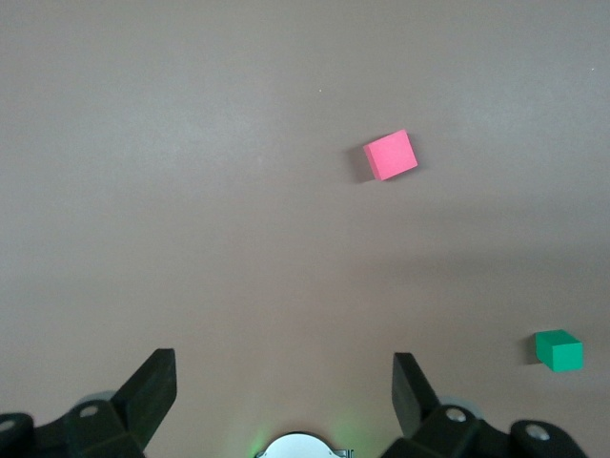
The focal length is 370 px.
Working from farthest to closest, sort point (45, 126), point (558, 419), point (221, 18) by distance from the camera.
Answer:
point (558, 419), point (45, 126), point (221, 18)

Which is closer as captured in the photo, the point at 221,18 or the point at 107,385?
the point at 221,18

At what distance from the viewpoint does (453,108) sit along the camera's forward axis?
1.971 feet

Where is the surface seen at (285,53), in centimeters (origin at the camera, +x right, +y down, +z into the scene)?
(-3.6, -28.9, 59.3)

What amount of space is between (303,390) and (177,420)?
25.8 cm

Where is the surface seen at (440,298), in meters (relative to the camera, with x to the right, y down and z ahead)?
(0.238, 0.116, 0.660)

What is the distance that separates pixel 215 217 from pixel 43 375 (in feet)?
1.547

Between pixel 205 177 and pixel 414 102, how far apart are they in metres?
0.370

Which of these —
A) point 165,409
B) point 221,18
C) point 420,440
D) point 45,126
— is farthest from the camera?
point 45,126

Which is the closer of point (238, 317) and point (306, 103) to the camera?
point (306, 103)

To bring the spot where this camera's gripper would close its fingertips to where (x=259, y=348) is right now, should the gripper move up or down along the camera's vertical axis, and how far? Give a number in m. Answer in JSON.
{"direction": "down", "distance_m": 0.153}

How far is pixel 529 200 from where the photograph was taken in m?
0.624

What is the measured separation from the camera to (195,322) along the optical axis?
68.2cm

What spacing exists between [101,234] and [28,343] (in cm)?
27.1

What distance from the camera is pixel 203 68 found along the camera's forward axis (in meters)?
0.601

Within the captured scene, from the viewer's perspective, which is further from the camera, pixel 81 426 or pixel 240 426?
pixel 240 426

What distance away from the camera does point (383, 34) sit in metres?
0.583

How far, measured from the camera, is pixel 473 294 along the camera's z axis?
65.7 cm

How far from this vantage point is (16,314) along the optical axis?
0.689 metres

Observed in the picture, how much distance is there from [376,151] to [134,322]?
20.98 inches

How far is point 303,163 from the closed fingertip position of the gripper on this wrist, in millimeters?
494

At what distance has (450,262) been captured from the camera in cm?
64.8

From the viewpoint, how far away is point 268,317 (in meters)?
0.676

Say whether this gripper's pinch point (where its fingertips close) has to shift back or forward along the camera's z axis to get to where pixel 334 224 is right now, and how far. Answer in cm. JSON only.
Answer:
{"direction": "forward", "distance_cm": 47.7}

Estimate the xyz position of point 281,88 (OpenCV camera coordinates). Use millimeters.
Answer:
(-43, -237, 603)

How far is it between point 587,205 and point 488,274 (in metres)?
0.199

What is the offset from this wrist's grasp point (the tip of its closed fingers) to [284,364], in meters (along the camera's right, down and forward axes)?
(-0.034, 0.183, 0.528)
